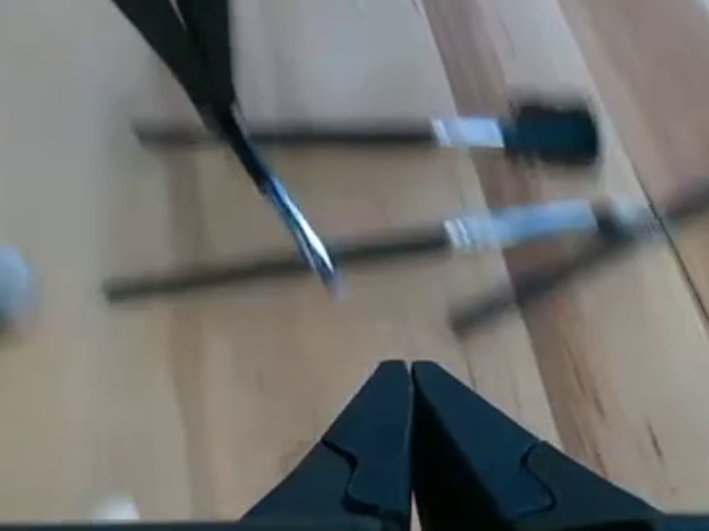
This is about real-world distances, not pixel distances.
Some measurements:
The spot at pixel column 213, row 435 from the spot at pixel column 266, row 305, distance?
Approx. 3.9 cm.
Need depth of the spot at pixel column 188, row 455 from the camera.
Approx. 16.9 cm.
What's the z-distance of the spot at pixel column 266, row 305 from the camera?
Approx. 18.5 cm.
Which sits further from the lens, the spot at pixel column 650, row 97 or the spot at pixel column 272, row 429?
The spot at pixel column 650, row 97.
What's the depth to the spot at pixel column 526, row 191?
Approx. 18.8 cm.
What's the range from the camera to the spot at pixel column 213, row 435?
Approx. 17.0 cm.
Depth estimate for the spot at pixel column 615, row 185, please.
Approx. 18.4 cm.
